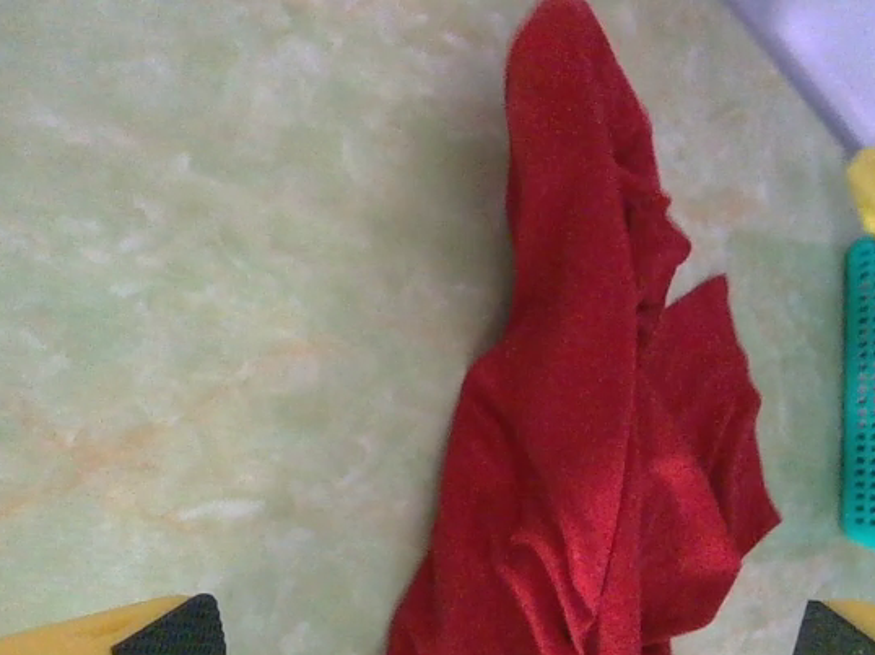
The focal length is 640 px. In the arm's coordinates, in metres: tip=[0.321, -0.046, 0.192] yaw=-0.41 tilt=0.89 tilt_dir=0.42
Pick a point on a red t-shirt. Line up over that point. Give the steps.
Red t-shirt: pixel (581, 490)
Spot straight below the gripper: (192, 505)
Gap right in the image: about 0.144 m
Gap up in the image: about 0.006 m
Image right, in the arm's axes = (cos(yaw), sin(yaw)) = (cos(-0.41), sin(-0.41)) = (0.917, -0.399)
Image up, in the arm's axes = (-sin(yaw), cos(yaw)) = (0.399, 0.917)
Move = gap right * image right + gap up * image up = 0.144 * (0.917, -0.399) + 0.006 * (0.399, 0.917) = (0.134, -0.052) m
New position = tip + move = (0.321, -0.046) + (0.134, -0.052) = (0.455, -0.098) m
Distance to move = sqrt(0.134^2 + (-0.052)^2) = 0.144 m
Lined up to begin with (within 0.02 m)? 0.144 >= 0.02, so no
